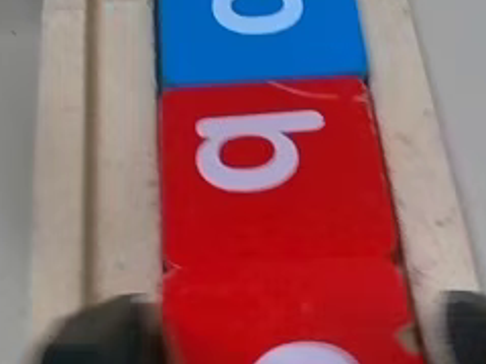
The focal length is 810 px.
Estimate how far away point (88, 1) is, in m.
0.14
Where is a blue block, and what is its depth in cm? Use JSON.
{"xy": [253, 9], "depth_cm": 12.7}
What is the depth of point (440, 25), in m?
0.14
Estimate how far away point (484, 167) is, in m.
0.12
